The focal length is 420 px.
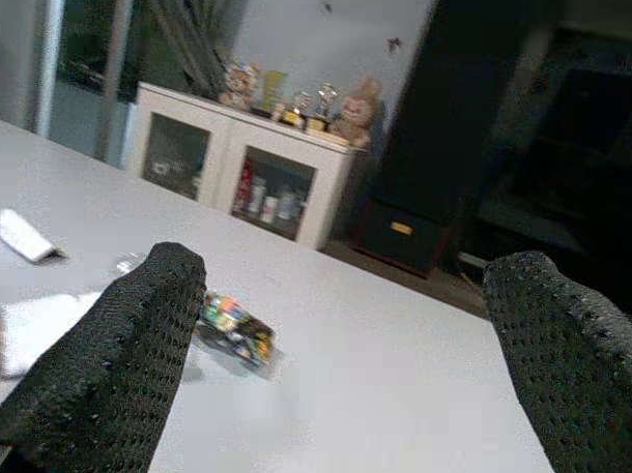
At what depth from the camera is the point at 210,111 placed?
4.082ft

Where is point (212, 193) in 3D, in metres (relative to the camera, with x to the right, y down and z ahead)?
(-0.319, -0.135, 1.292)

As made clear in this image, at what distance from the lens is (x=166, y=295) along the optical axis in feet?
0.242

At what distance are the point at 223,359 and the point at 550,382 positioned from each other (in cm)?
36.1

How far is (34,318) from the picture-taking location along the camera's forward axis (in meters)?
0.342

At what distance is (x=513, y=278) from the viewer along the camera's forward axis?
89mm

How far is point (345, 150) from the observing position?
3.725ft

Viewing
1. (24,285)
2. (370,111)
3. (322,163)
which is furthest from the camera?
(370,111)

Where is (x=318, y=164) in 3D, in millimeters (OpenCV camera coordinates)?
(6, -202, 1161)

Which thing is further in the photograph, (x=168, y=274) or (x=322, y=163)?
(x=322, y=163)

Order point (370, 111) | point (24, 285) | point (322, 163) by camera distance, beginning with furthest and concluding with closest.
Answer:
point (370, 111)
point (322, 163)
point (24, 285)

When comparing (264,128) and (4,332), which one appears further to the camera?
(264,128)

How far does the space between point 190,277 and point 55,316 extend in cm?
34.0

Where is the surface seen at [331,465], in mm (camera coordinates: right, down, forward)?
(11, 172, 317)

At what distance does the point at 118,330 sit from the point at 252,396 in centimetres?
32.7

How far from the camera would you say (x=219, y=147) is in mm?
1256

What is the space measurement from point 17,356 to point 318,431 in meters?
0.239

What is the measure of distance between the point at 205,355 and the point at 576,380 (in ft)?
1.216

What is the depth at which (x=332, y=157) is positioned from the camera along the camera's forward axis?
1.145 metres

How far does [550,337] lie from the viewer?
0.076 m

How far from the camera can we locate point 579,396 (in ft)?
0.225

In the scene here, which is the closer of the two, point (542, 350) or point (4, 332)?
point (542, 350)
